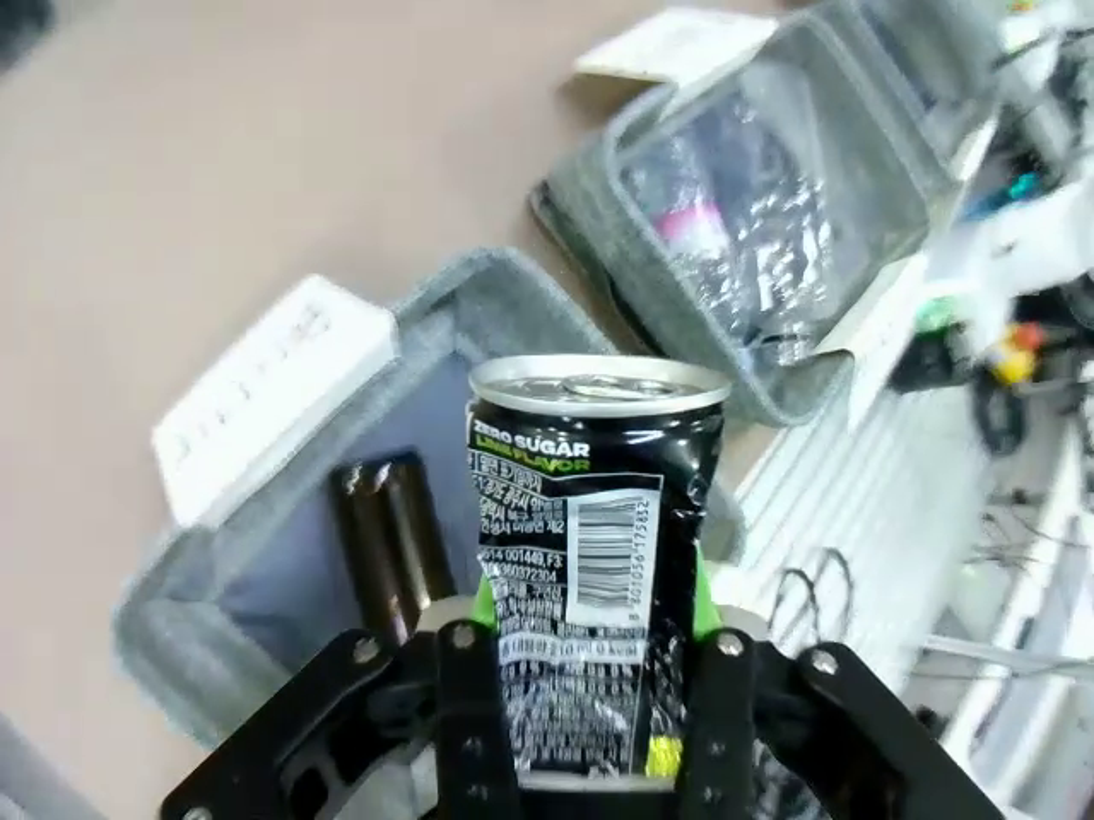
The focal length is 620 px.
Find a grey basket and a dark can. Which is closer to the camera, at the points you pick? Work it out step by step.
Grey basket: pixel (233, 605), depth ≈ 32.2 cm
Dark can: pixel (590, 448), depth ≈ 10.2 cm
Comparison: 10.2 < 32.2
Closer to the camera: dark can
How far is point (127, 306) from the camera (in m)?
0.31
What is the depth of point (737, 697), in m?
0.09
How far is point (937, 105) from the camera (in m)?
0.59
